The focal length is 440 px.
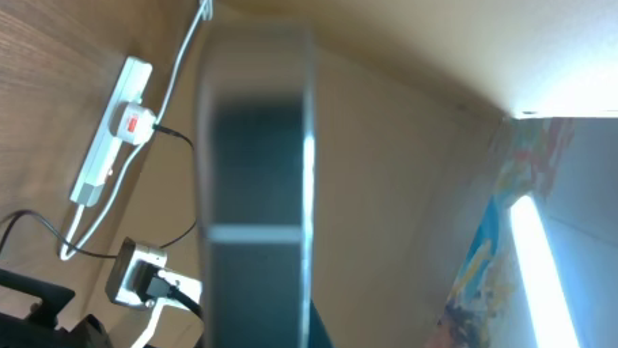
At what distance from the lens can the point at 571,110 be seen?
810 mm

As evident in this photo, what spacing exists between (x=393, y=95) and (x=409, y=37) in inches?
10.93

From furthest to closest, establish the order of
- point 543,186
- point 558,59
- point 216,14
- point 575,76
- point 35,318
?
point 543,186
point 216,14
point 575,76
point 558,59
point 35,318

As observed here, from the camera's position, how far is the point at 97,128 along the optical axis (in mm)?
530

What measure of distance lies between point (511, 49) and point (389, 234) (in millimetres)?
518

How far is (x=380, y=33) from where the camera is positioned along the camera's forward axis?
2.522 feet

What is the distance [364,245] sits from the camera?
3.388 ft

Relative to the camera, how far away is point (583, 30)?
52.1 cm

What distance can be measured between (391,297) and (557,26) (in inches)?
27.86

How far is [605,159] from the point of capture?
2.539 metres

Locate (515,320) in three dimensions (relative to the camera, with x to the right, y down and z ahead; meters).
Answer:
(1.203, 0.854, 2.710)

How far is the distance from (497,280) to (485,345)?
398 millimetres

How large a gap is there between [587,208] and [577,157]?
31.3 centimetres

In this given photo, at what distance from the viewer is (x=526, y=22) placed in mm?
550

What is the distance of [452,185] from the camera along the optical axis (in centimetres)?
106.1

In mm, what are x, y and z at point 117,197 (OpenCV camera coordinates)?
(-365, 46, 813)

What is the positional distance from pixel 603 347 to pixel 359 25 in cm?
232.5

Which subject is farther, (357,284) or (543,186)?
(543,186)

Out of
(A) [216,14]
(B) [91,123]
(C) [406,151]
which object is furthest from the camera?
(C) [406,151]

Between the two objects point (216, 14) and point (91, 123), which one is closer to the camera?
point (91, 123)

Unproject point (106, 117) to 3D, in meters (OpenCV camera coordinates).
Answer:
(-0.256, -0.071, 0.535)

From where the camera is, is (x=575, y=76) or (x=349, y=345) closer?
(x=575, y=76)

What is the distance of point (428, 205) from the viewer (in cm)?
105.3
